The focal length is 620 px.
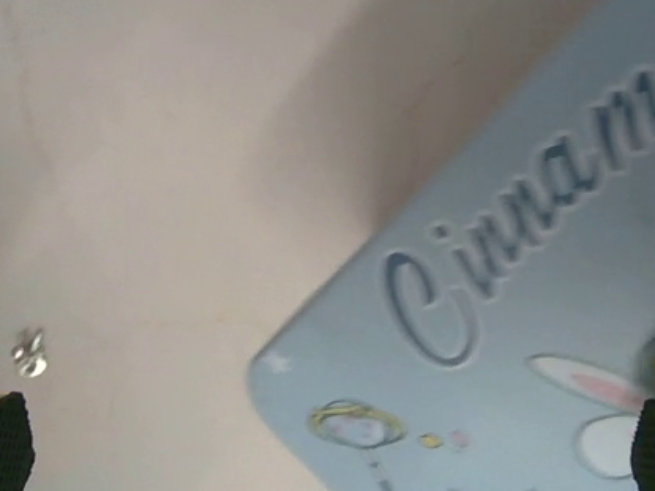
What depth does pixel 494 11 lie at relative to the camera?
15.2 cm

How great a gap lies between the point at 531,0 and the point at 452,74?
0.027 m

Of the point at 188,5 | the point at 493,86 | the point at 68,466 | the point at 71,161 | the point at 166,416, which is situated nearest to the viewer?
the point at 493,86

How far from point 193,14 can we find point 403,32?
7.0cm

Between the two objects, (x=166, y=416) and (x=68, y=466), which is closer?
(x=166, y=416)

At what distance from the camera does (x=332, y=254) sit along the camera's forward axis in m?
0.209

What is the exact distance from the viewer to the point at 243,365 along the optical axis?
25.3 cm

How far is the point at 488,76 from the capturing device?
16.0cm

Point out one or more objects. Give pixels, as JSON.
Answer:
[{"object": "cartoon lid", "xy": [580, 332]}]

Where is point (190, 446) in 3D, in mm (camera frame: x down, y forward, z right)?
(94, 296, -64)

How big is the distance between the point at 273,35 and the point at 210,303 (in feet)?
0.364

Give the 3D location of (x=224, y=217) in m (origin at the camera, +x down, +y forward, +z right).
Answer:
(-0.010, 0.223, -0.037)

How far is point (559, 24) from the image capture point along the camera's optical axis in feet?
0.481

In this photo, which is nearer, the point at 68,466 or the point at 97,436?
the point at 97,436

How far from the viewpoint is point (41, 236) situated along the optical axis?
10.92 inches

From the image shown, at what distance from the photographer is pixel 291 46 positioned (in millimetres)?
181

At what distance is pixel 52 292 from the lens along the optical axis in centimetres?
29.3

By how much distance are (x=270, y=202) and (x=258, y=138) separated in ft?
0.075
